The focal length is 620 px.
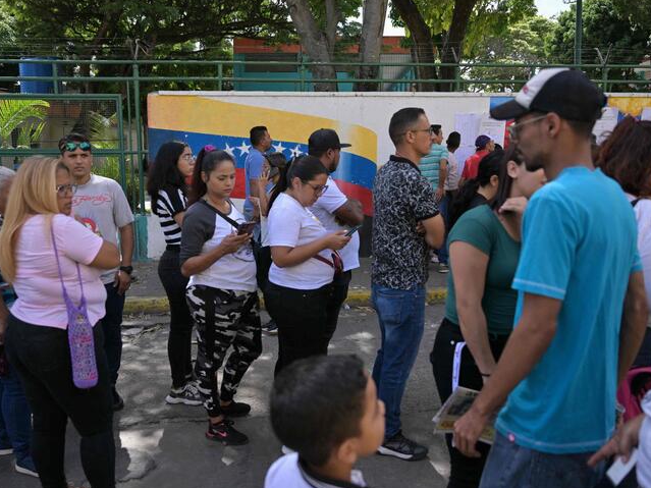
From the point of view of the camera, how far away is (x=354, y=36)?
1893 cm

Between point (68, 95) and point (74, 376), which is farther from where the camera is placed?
point (68, 95)

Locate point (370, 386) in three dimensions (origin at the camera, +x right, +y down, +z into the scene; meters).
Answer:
(0.12, 0.38, 1.64)

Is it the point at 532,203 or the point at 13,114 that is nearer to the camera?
the point at 532,203

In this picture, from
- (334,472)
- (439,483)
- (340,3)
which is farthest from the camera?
(340,3)

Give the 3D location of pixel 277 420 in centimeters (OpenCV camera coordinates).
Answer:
(-12, 46, 160)

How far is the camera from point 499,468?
188 cm

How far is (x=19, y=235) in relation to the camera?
8.74 ft

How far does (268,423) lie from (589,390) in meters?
2.72

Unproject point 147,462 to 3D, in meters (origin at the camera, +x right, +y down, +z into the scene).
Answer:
(-1.06, 1.29, 3.63)

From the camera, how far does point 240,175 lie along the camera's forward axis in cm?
825

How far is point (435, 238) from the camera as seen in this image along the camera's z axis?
11.3 ft

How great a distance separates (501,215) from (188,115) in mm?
6471

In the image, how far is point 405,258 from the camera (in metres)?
3.48

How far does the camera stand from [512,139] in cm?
198

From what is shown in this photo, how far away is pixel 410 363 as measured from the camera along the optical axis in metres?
3.66

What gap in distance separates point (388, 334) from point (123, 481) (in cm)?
170

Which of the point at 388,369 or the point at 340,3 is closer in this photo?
the point at 388,369

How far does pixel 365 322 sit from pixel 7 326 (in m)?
4.09

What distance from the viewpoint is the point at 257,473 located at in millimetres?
3528

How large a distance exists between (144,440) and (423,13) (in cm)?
1344

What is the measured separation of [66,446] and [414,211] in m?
2.55

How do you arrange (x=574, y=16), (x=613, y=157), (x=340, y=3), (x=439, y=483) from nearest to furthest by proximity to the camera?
(x=613, y=157)
(x=439, y=483)
(x=340, y=3)
(x=574, y=16)
